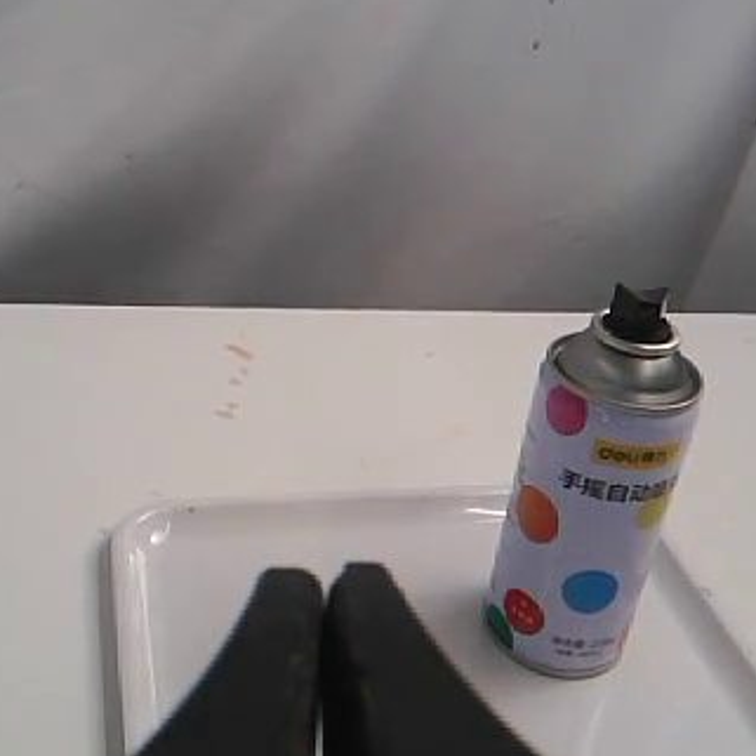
[request] Looking at the spray can @ (613, 413), how wide is it? Give it in millimeters. Leave out the unit.
[reply] 59
[request] What's the as-the-crow-flies distance from the white rimmed tray @ (681, 738) to the spray can @ (613, 413)? Give it in millimeters. Leave out the unit.
[reply] 141
